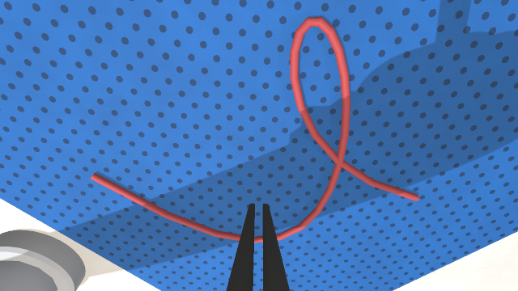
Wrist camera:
distance from camera to the surface at column 413, row 153 = 8 in
fingertip distance (the surface at column 22, row 51) = 7 in
Euclidean distance to the surface at column 112, row 94 from fingertips = 5 in
left/right shift for the surface at column 413, row 153 = 5 in to the right
